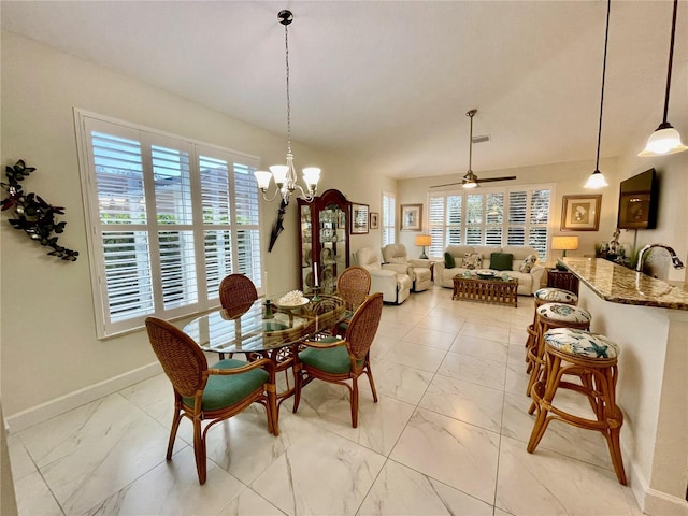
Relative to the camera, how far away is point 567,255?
18.5ft

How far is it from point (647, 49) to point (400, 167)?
3877 mm

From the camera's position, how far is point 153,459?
1.72m

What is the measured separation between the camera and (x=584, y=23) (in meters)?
2.33

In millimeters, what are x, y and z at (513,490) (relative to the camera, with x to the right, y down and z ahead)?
(908, 1248, 1491)

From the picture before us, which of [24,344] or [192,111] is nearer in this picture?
[24,344]

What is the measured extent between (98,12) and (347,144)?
314 centimetres

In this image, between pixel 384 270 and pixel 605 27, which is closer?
pixel 605 27

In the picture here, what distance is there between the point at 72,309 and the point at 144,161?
52.4 inches

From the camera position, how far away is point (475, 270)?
219 inches

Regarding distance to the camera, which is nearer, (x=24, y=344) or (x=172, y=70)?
(x=24, y=344)

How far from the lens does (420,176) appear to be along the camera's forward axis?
705 cm

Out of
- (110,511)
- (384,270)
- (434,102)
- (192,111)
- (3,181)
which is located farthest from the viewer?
(384,270)

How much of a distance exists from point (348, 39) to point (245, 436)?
3061 millimetres

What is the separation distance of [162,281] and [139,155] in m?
1.14

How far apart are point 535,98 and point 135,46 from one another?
4.20 meters

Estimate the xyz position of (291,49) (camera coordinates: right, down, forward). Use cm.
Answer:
(-42, -169, 226)

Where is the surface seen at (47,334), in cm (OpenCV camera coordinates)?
(-220, 57, 207)

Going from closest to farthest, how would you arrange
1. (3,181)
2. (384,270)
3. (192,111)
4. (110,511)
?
(110,511)
(3,181)
(192,111)
(384,270)

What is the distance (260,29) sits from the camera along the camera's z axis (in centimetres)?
203

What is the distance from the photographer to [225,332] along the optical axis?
2.02m

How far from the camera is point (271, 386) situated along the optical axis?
1.86m

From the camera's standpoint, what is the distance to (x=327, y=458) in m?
1.71
